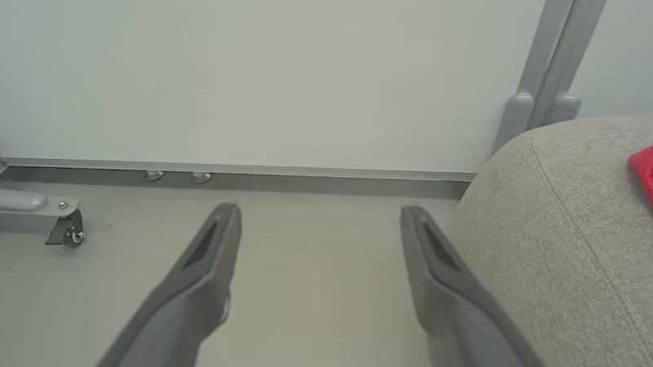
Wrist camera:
Verify: pixel (1, 290) has smaller depth from the camera than pixel (433, 246).
(A) No (B) Yes
A
I'd like to know how much farther pixel (236, 124) is than pixel (477, 191) from where the camera is.
(A) 3.4 in (B) 10.9 in (C) 6.1 in (D) 1.9 in
B
Depth to pixel (299, 262), please.
(A) 39.3 in (B) 26.3 in
B
In this photo, does pixel (302, 287) lie less than 40 in from the point the shot was taken from?
(A) Yes (B) No
A
